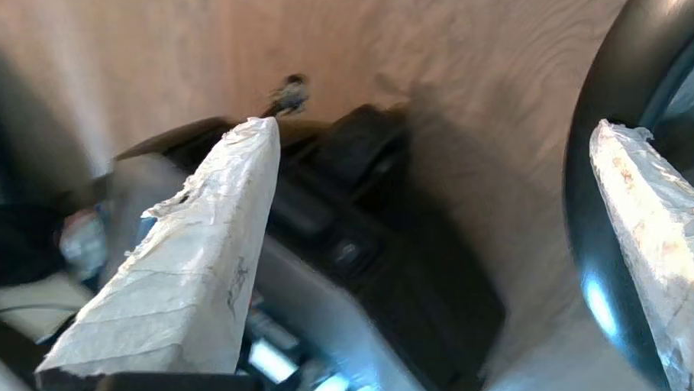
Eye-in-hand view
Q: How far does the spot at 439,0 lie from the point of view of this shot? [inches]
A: 18.8
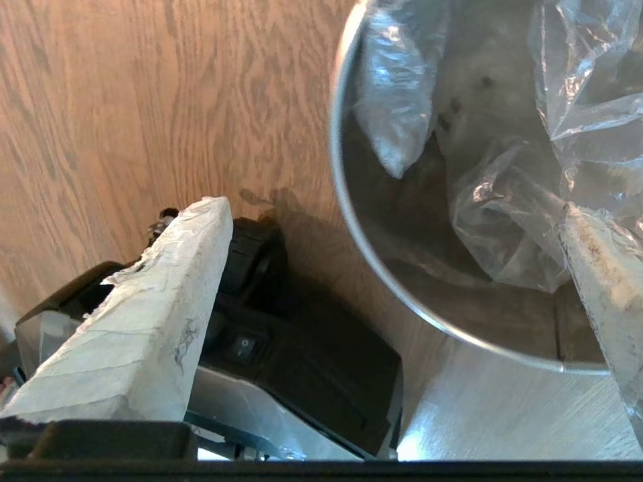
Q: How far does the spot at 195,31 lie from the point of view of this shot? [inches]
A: 19.6
